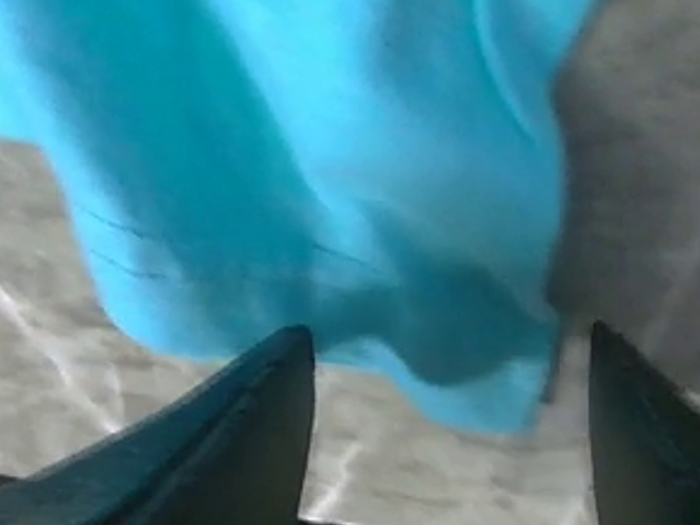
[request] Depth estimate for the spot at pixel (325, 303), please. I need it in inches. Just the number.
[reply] 5.8
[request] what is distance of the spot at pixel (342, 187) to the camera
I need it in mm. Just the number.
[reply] 133
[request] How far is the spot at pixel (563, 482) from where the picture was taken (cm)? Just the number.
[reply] 16.9
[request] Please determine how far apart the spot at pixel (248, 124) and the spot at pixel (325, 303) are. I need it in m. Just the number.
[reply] 0.030
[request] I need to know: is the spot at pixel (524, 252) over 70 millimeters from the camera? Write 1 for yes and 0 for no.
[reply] 1
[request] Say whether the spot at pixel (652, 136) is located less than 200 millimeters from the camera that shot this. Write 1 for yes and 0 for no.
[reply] 1
